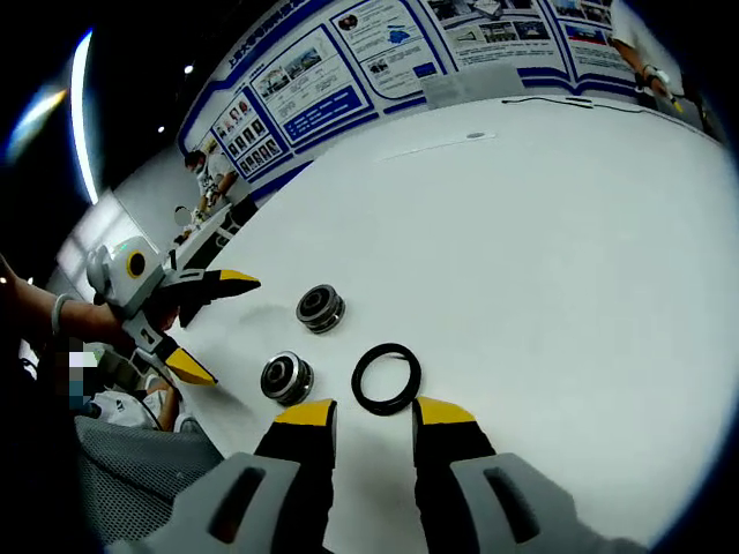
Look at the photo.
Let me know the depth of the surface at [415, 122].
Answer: Close to 0.72m.
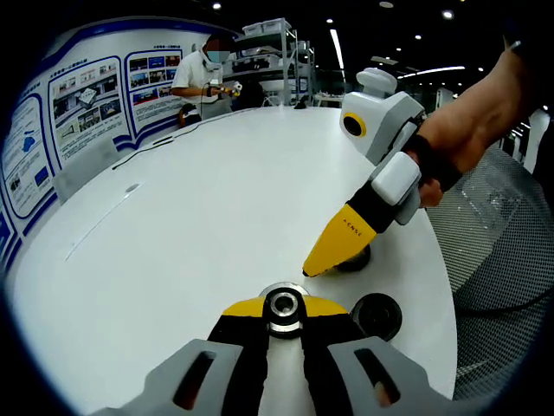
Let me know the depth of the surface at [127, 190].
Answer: Close to 0.34m.
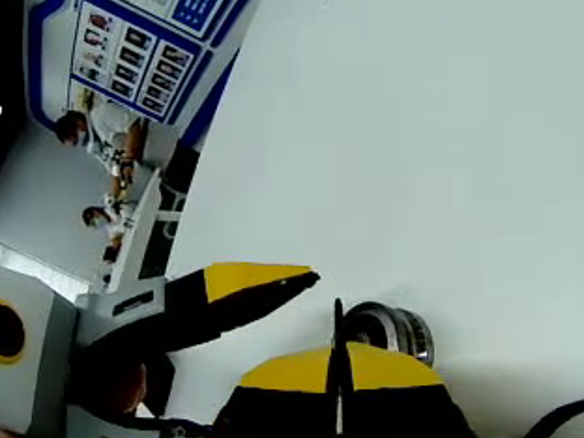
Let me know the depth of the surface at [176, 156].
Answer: Close to 2.36m.
